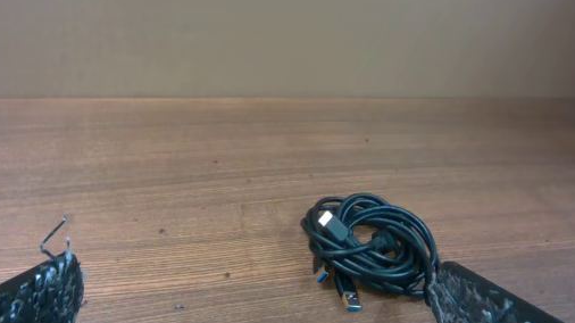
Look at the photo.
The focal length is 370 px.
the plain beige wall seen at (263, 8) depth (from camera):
56.0 cm.
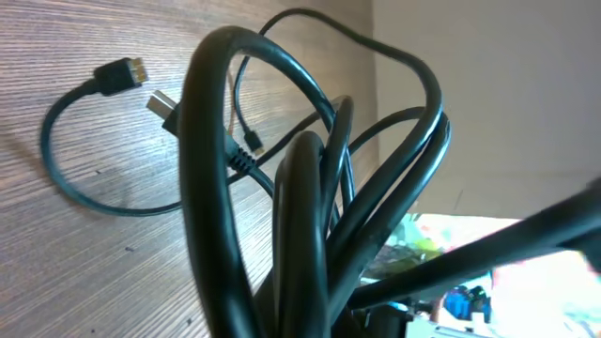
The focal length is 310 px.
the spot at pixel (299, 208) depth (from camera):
6.7 cm.
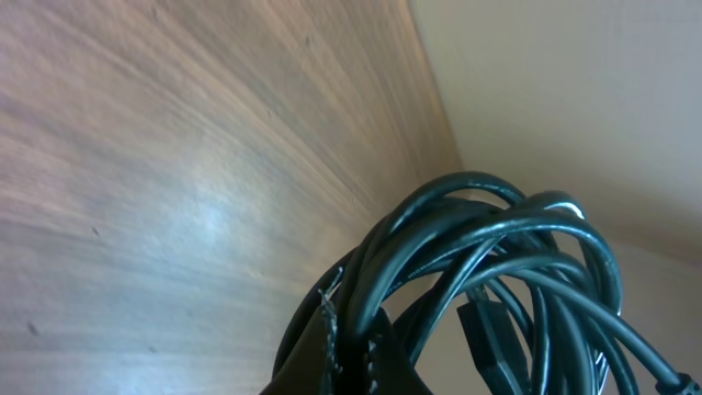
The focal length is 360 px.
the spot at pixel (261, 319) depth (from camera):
40.4 cm.
